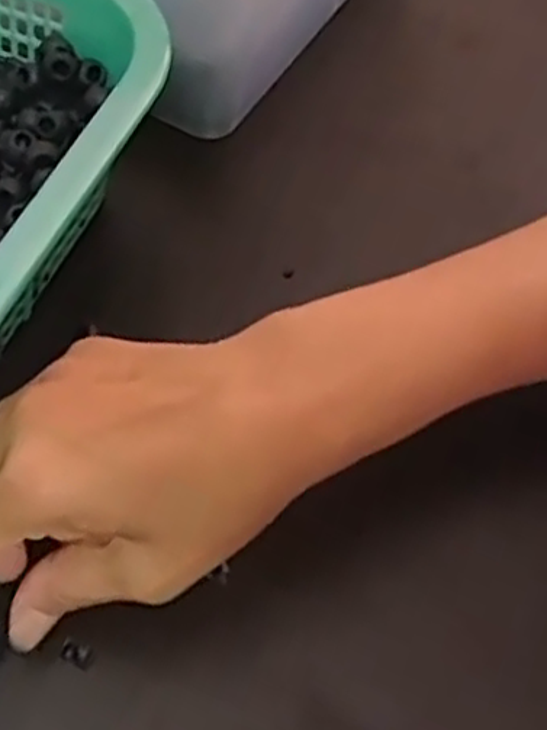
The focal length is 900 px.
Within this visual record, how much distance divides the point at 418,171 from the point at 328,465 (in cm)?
23.8

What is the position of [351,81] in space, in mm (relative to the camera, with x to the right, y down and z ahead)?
(43, -154, 482)

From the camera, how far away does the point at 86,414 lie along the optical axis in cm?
27.4

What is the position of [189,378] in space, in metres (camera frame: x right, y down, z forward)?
(-0.026, 0.003, 0.281)

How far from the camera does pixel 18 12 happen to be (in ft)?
1.268

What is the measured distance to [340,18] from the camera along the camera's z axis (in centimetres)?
50.2

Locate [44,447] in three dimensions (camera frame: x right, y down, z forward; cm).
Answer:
(-6.8, 2.4, 26.9)

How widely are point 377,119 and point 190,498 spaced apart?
278 millimetres

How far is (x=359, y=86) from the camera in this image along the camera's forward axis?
1.581ft

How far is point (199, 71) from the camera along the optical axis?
0.410 m

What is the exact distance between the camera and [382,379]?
29.1 centimetres

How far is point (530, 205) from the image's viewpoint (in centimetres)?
47.4

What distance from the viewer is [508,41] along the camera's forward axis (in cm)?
50.6

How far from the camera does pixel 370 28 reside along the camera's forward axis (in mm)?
497
